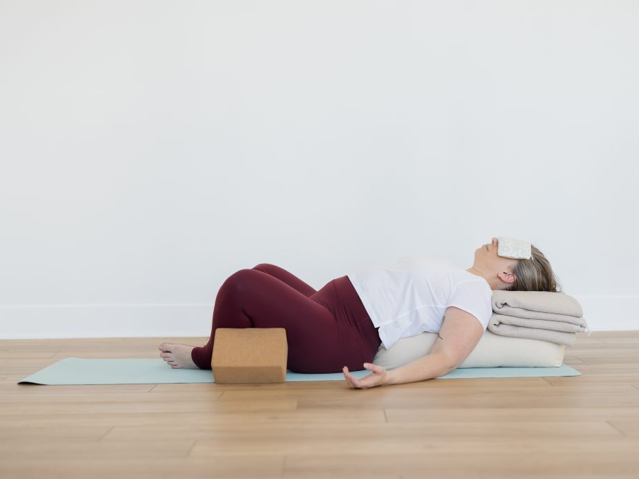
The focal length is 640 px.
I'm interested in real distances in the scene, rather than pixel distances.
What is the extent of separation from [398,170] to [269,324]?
5.42ft

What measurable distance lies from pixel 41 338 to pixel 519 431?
2871 millimetres

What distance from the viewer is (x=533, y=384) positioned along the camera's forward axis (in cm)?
231

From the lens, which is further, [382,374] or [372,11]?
[372,11]

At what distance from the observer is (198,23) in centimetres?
374

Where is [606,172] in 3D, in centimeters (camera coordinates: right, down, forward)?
(170, -40, 378)

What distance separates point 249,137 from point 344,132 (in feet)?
1.81

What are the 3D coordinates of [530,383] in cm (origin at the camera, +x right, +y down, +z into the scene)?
(77, 53, 233)

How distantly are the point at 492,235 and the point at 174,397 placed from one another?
2.23m

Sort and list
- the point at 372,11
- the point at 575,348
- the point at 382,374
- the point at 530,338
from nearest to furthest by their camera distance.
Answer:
1. the point at 382,374
2. the point at 530,338
3. the point at 575,348
4. the point at 372,11

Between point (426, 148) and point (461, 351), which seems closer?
point (461, 351)

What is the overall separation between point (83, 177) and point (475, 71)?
2377mm

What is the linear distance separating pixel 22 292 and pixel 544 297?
2.89 meters

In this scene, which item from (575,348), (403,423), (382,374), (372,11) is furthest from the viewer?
(372,11)

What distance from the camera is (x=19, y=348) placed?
328 cm

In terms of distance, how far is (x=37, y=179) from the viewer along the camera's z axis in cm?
378

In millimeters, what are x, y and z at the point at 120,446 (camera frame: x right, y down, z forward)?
(-508, 528, 1643)

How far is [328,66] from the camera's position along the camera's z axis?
3726mm

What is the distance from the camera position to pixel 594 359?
2.82m

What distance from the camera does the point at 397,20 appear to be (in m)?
3.73

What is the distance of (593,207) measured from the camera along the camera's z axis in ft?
12.4

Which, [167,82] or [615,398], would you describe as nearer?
[615,398]

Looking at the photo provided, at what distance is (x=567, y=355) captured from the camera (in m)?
2.94
